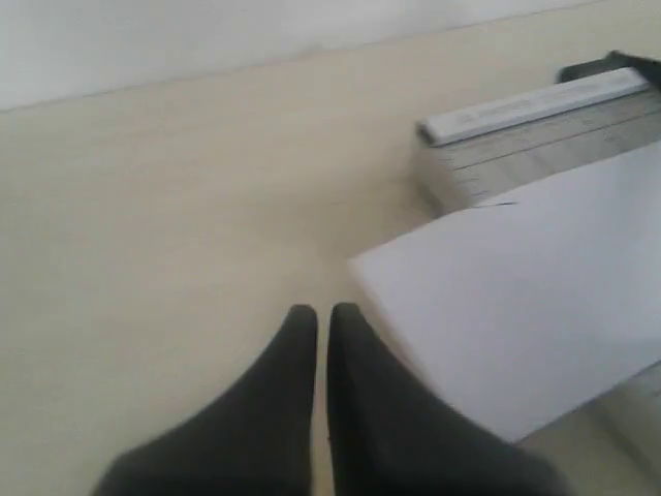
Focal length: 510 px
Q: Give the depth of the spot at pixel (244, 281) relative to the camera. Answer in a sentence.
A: The z-distance from the camera to the spot at pixel (244, 281) is 29.0 cm.
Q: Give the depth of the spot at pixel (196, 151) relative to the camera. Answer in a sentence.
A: The z-distance from the camera to the spot at pixel (196, 151) is 35.6 cm.
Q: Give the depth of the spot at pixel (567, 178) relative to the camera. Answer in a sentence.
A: The z-distance from the camera to the spot at pixel (567, 178) is 28.7 cm.
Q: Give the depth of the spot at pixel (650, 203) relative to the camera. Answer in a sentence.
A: The z-distance from the camera to the spot at pixel (650, 203) is 27.5 cm.
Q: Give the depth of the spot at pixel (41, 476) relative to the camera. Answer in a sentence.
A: The z-distance from the camera to the spot at pixel (41, 476) is 22.9 cm.
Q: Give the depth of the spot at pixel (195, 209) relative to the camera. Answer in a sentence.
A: The z-distance from the camera to the spot at pixel (195, 209) is 32.4 cm.
